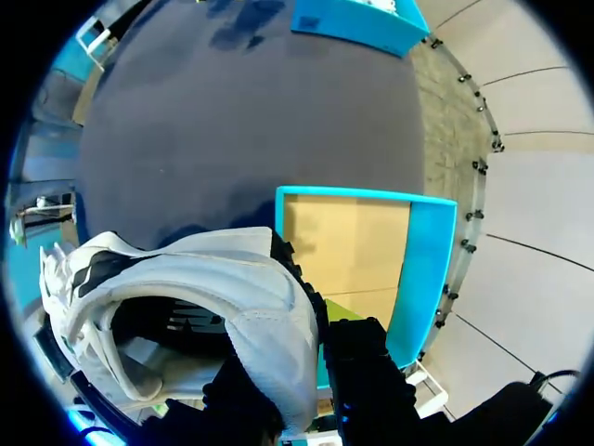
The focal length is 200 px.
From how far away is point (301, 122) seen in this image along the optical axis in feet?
1.107

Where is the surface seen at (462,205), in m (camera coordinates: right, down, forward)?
(1.417, -0.211, 1.409)

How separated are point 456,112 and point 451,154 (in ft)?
1.634

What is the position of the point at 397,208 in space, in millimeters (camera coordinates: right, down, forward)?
(192, -44, 399)

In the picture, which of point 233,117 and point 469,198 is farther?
point 469,198

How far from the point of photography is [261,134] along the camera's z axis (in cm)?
32.9

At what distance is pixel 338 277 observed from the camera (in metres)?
0.405

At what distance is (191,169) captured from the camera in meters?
0.316

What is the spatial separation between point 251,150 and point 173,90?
0.845 ft

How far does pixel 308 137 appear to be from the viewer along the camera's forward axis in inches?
13.61

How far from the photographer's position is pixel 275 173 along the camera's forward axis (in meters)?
0.348

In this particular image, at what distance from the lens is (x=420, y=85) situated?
113.4 centimetres

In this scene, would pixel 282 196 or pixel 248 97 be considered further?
pixel 248 97

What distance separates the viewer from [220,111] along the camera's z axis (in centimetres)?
30.4

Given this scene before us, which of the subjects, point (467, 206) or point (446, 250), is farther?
point (467, 206)

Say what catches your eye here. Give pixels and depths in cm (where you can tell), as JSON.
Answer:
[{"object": "shoe", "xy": [187, 289]}, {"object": "shoebox", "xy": [426, 269], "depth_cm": 34.5}]

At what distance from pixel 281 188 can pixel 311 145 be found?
6.93 inches

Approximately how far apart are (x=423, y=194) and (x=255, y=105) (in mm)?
423
